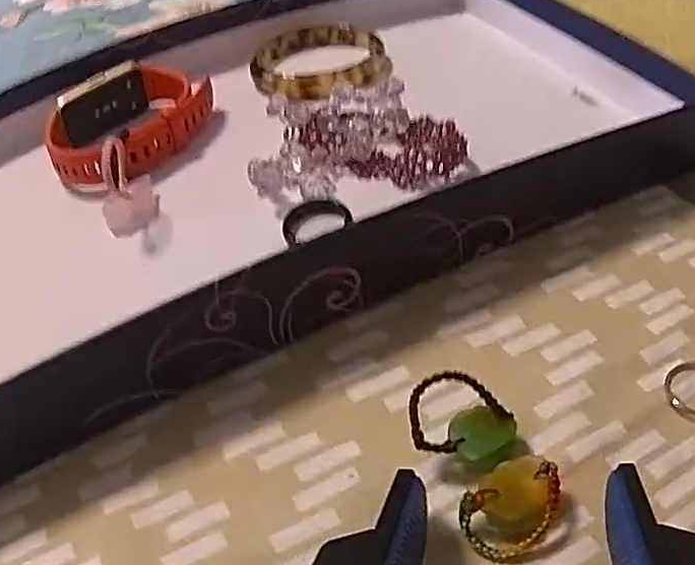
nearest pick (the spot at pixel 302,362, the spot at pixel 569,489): The spot at pixel 569,489
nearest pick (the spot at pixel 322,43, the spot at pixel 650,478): The spot at pixel 650,478
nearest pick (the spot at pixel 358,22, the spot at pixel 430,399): The spot at pixel 430,399
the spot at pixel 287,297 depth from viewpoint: 15.7 centimetres
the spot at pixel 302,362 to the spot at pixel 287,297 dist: 1.9 centimetres
